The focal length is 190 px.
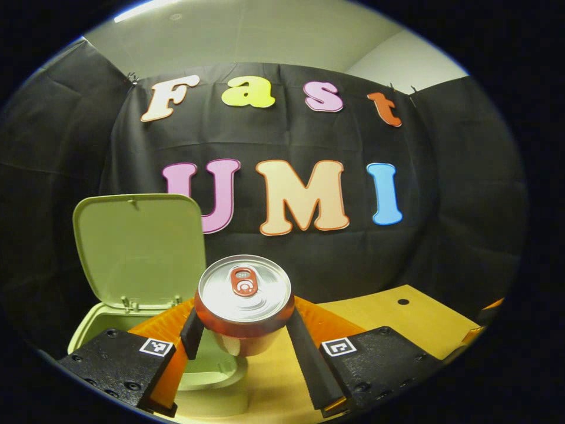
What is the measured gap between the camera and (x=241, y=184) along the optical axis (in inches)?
24.95

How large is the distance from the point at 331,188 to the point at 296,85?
0.57 meters

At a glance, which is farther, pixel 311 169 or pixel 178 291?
pixel 311 169

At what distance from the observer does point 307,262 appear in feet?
2.21

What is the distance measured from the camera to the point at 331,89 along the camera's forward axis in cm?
69.9

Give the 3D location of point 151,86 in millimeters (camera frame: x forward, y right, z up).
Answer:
(570, -631, 764)

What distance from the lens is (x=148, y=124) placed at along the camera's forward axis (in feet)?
1.90

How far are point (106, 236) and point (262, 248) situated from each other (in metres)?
0.53

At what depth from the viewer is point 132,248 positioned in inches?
7.24

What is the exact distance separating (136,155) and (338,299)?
1124mm

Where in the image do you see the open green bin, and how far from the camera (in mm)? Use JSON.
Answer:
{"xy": [139, 251], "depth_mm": 190}

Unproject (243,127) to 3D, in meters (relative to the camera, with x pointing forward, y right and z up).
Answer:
(0.644, -0.136, 0.373)

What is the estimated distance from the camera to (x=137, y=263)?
7.43 inches

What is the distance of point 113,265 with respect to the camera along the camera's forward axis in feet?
0.55

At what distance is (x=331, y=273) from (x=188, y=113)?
3.106 feet

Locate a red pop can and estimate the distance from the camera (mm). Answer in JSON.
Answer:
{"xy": [243, 300], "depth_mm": 100}

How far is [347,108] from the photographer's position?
705mm

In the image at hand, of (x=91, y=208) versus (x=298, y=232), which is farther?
(x=298, y=232)

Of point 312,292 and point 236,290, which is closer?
point 236,290
